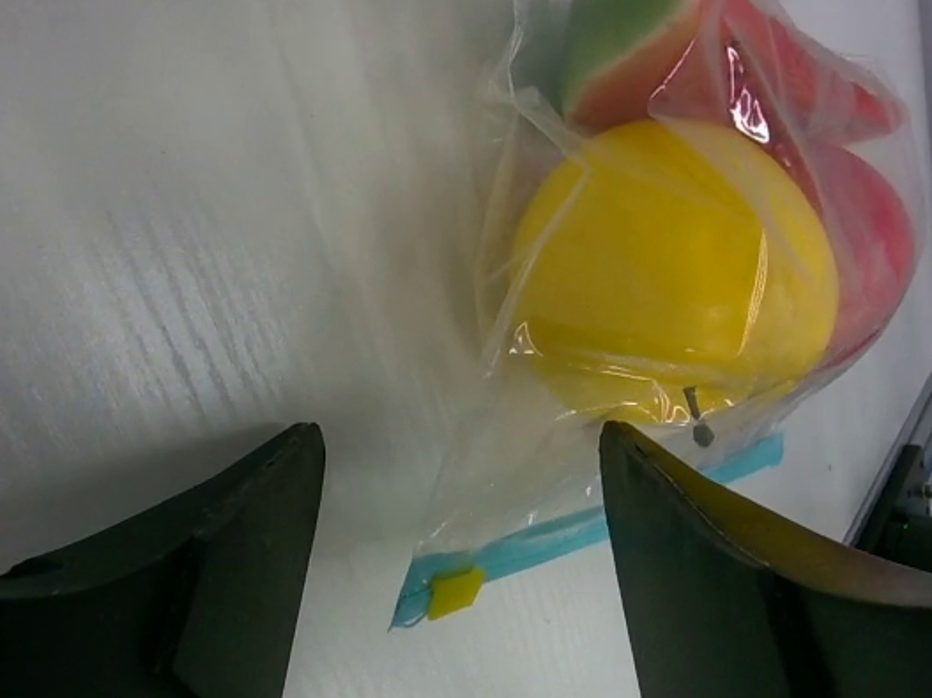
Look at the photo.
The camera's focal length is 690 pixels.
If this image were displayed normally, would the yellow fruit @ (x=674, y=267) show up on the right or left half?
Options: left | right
right
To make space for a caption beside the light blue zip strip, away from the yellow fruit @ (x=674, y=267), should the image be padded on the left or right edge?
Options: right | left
left
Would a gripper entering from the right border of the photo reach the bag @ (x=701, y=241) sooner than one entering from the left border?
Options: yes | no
yes
